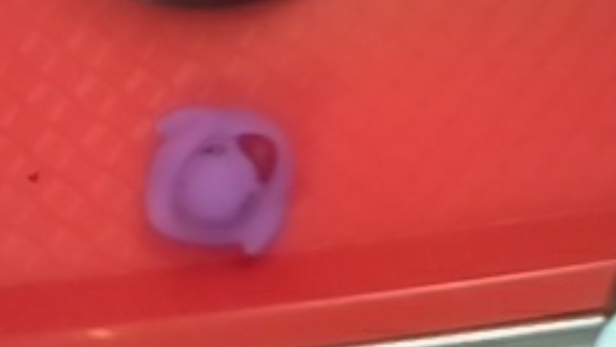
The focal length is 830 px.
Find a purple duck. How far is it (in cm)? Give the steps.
Location: (220, 183)
Edge pixels: (150, 166), (290, 189)
Span in the image = √((290 − 150)² + (189 − 166)²) = 142 px
Physical span ≈ 3.1 cm
Distance from the camera = focal length × physical span / span in the image = 830 × 3.1 / 142 = 18.1 cm
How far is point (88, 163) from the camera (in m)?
0.190
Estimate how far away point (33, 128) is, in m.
0.189
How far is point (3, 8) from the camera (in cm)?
18.9
